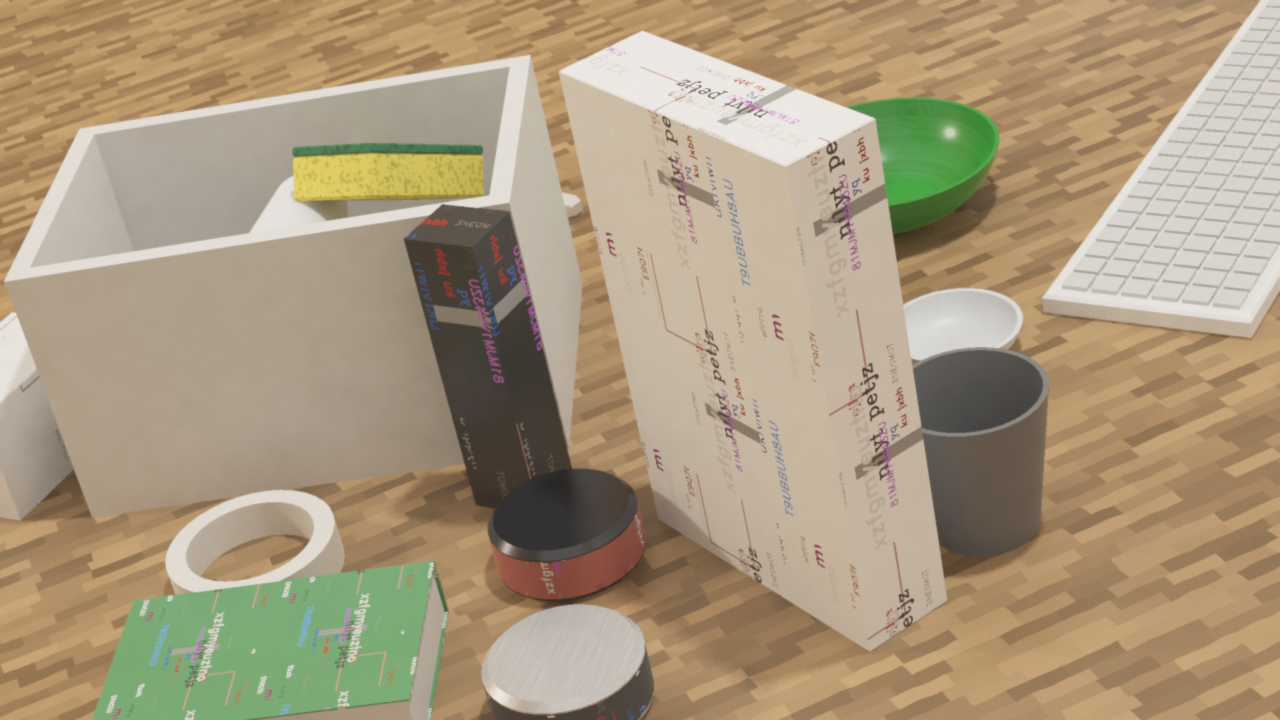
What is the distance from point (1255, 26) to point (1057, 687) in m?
0.708

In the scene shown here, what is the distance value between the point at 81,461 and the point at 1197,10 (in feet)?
2.917

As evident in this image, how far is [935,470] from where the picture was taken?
4.090ft

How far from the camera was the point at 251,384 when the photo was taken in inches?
55.99

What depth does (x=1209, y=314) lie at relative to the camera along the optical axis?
141.1 cm

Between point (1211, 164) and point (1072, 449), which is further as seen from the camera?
point (1211, 164)

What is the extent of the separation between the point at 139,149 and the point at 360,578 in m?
0.395

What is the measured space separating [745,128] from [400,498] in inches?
16.21

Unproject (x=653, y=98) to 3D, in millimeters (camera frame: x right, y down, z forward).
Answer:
(7, -127, 1166)

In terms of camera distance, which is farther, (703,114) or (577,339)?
(577,339)

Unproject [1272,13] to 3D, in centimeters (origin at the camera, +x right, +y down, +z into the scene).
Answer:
(45.6, -25.0, 172.6)

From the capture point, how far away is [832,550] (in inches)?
47.62

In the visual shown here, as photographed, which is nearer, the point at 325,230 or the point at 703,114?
the point at 703,114

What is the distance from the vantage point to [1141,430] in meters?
1.348

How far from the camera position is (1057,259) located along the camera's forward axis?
1.523 metres

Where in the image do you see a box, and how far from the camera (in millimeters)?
(487,348), 1329 millimeters

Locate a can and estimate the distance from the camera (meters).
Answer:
(567, 534), 1.304 meters

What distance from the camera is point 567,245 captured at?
5.136ft

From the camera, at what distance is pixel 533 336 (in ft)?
4.444
